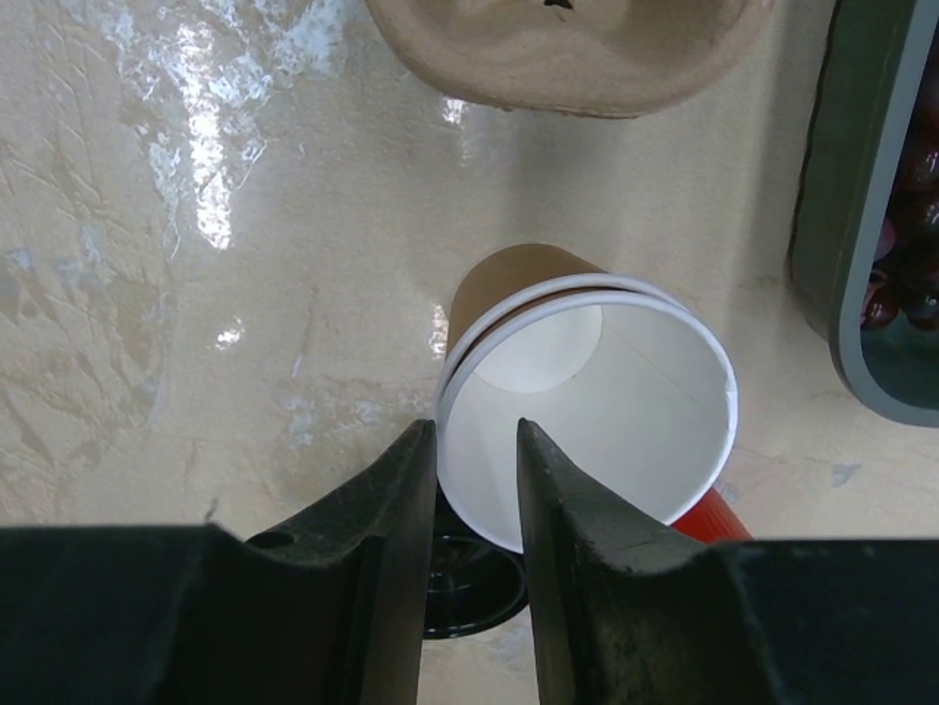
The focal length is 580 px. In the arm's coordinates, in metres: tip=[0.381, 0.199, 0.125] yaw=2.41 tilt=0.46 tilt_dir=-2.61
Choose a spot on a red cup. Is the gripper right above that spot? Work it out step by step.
Red cup: at (712, 522)
Where the gripper would land: (439, 293)
Error right in the picture ≈ 0.109 m
Error up in the picture ≈ -0.087 m
Picture right, in the arm's axes = (cos(yaw), sin(yaw)) = (cos(2.41), sin(2.41)) = (-0.744, 0.668)
Picture up, in the arm's axes = (-sin(yaw), cos(yaw)) = (-0.668, -0.744)
Move = error right × picture right + error up × picture up = 0.109 × (-0.744, 0.668) + (-0.087) × (-0.668, -0.744) = (-0.023, 0.138) m
Goal = tip + move = (0.381, 0.199) + (-0.023, 0.138) = (0.358, 0.337) m
Length of the move = √((-0.023)² + 0.138²) = 0.140 m
Lined up (within 0.02 m)? 0.140 ≥ 0.02, so no
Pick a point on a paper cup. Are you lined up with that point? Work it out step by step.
Paper cup: at (597, 359)
Where the gripper would land: (439, 293)
Error right in the picture ≈ 0.068 m
Error up in the picture ≈ -0.028 m
Picture right, in the arm's axes = (cos(yaw), sin(yaw)) = (cos(2.41), sin(2.41)) = (-0.744, 0.668)
Picture up, in the arm's axes = (-sin(yaw), cos(yaw)) = (-0.668, -0.744)
Move = error right × picture right + error up × picture up = 0.068 × (-0.744, 0.668) + (-0.028) × (-0.668, -0.744) = (-0.032, 0.066) m
Goal = tip + move = (0.381, 0.199) + (-0.032, 0.066) = (0.349, 0.265) m
Length of the move = √((-0.032)² + 0.066²) = 0.073 m
Lined up (within 0.02 m)? 0.073 ≥ 0.02, so no
